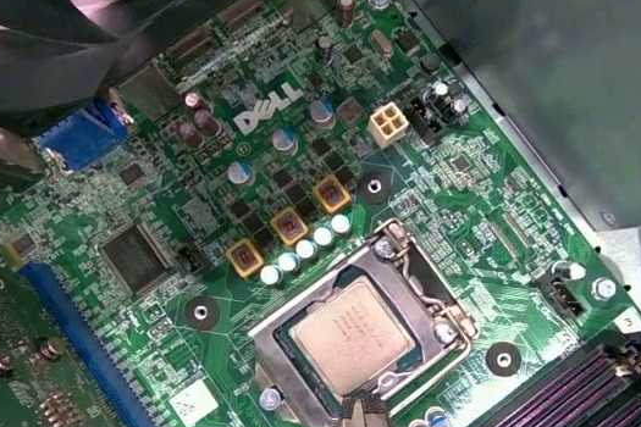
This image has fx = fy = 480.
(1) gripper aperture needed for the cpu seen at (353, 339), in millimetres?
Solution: Roughly 31 millimetres.
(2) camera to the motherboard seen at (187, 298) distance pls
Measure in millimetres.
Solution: Roughly 170 millimetres.
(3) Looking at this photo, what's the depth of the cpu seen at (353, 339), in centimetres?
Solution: Roughly 16.4 centimetres.
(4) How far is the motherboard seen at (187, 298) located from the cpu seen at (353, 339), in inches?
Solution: Roughly 2.4 inches.
